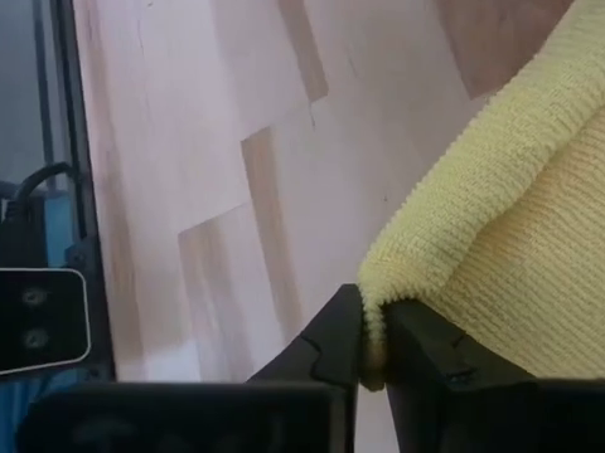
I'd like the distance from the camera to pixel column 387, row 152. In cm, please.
13.6 centimeters.
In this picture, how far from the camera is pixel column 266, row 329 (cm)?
15.5 centimeters.
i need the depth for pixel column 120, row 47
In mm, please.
223 millimeters.
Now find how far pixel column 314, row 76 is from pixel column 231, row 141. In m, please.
0.045 meters.
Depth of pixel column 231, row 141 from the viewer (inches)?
6.8 inches.
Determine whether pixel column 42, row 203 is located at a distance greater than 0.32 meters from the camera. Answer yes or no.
No.
